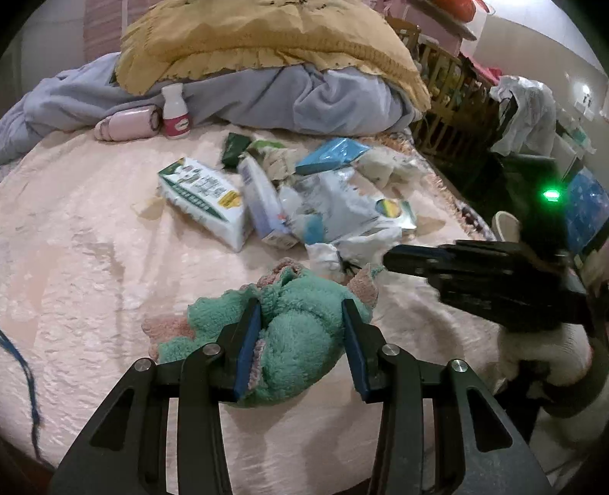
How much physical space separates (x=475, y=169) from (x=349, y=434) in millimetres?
1442

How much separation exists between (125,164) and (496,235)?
28.02 inches

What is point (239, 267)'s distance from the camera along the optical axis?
225 mm

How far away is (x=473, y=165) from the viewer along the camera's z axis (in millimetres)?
1096

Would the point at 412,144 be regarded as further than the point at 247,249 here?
Yes

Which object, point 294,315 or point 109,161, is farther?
point 109,161

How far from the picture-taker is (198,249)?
23.0 centimetres

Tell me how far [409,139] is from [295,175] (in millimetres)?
339

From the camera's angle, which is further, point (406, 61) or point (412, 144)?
point (412, 144)

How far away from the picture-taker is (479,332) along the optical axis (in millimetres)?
197

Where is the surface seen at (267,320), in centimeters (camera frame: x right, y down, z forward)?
(-1.8, 3.6, 11.3)

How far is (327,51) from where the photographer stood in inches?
12.59

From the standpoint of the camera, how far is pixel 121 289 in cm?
17.4

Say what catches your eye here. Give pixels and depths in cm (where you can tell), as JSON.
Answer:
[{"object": "pink bed cover", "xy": [74, 267]}, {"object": "grey blanket", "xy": [304, 94], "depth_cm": 32.9}, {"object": "wooden crib", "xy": [450, 94], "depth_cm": 81.5}, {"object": "fluffy green cloth", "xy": [300, 336], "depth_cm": 9.9}, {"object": "pink case", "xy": [125, 123], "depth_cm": 31.6}, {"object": "small pink-labelled bottle", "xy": [175, 114], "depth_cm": 33.8}]

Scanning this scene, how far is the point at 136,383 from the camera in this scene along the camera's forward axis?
5.2 cm

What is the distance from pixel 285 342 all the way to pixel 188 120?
453 mm

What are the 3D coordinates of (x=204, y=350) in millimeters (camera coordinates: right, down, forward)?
(-36, 37, 73)

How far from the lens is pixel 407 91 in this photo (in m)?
0.373
